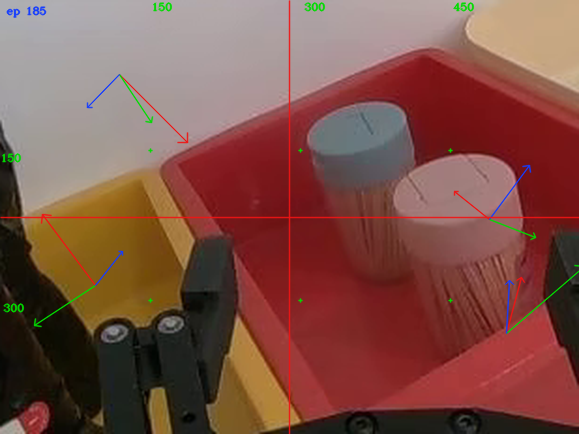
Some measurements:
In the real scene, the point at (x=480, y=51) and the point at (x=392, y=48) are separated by 6.5 centimeters, point to point.
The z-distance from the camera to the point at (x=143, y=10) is 39.9 centimeters.
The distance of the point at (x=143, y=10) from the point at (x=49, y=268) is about 14.6 centimeters.
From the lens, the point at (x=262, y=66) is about 43.9 centimeters away.
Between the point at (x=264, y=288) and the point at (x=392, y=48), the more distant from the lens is the point at (x=392, y=48).
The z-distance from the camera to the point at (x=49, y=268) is 41.2 centimeters.
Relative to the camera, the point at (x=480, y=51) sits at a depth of 42.7 centimeters.
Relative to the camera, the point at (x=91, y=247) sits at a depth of 41.8 centimeters.
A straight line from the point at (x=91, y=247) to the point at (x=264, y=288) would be 9.8 centimeters long.
